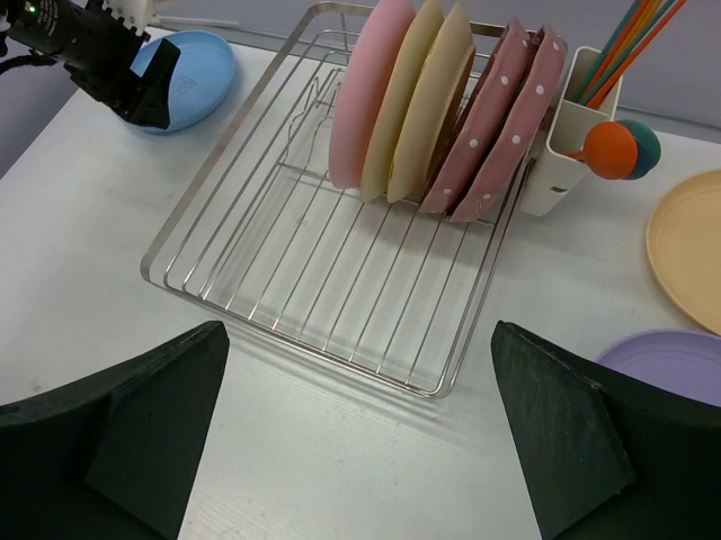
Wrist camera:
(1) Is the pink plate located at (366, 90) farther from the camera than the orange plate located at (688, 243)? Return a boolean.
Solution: false
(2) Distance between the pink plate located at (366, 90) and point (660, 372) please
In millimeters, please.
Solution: 367 mm
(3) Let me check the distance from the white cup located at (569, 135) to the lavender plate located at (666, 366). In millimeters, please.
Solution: 231 mm
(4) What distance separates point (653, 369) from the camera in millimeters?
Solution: 406 mm
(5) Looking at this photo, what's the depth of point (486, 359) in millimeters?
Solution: 436 mm
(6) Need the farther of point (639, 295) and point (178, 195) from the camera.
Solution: point (178, 195)
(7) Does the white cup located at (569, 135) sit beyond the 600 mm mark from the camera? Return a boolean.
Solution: false
